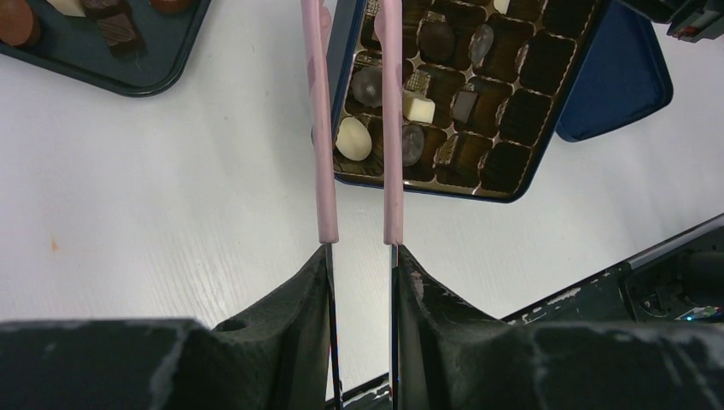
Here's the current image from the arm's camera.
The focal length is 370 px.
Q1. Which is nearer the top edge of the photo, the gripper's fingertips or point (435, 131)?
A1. Point (435, 131).

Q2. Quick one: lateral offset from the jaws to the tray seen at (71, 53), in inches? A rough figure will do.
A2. Left by 9 inches.

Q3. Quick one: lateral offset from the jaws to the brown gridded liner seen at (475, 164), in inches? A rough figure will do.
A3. Right by 4 inches.

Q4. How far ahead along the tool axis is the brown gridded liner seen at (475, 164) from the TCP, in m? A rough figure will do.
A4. 0.14 meters.

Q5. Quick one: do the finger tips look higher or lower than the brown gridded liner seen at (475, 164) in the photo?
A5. Lower.

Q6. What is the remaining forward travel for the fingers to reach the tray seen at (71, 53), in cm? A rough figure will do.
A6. 21 centimeters.

